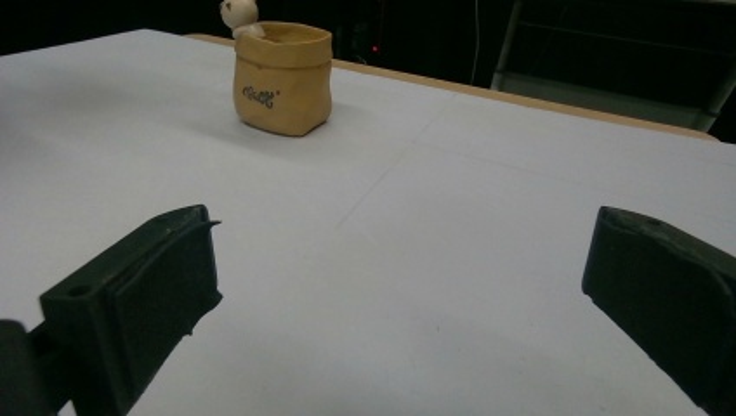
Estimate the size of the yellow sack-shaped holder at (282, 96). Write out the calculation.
True size ≈ 7.7 cm
Edge pixels: (235, 79), (328, 79)
Apparent size = 328 - 235 = 93 px
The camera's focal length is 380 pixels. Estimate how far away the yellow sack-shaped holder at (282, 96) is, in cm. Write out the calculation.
Depth = focal length × true size / apparent size = 380 × 7.7 / 93 = 31.5 cm
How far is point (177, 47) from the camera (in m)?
0.525
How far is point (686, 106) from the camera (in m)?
1.379
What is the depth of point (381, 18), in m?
1.982
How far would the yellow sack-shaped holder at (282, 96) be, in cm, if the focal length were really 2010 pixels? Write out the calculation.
Depth = focal length × true size / apparent size = 2010 × 7.7 / 93 = 166.4 cm
